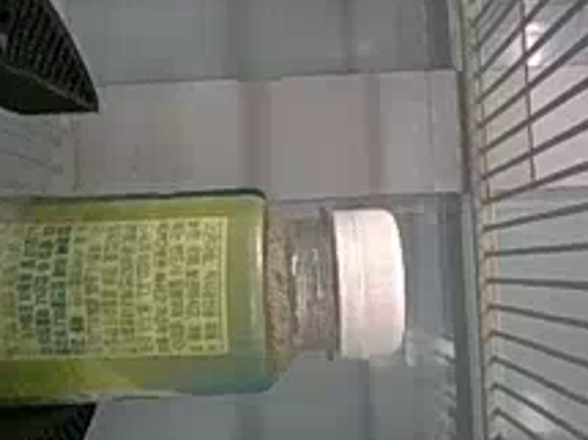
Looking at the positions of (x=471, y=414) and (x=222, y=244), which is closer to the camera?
(x=222, y=244)

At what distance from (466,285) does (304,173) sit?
0.140 m

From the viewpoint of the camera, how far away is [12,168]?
1.335 feet

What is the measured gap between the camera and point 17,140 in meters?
0.407

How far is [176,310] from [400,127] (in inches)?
11.80

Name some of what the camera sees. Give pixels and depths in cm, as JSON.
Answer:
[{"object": "white cap", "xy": [370, 282], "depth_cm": 14.4}]

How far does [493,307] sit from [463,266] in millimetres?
53

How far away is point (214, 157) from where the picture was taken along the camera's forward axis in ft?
1.333

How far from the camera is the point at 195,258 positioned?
5.42 inches

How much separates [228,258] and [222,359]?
2.4cm

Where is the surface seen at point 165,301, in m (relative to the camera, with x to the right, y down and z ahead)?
(-0.029, 0.019, 0.136)

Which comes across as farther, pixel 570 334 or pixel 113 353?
pixel 570 334

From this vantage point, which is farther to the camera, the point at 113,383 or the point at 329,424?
the point at 329,424

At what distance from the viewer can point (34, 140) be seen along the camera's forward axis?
16.00 inches

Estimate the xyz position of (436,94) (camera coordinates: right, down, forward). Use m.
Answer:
(0.097, -0.085, 0.407)

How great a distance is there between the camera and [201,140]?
40.7 centimetres

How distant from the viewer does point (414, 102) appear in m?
0.406

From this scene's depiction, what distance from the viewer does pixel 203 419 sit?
41.5cm
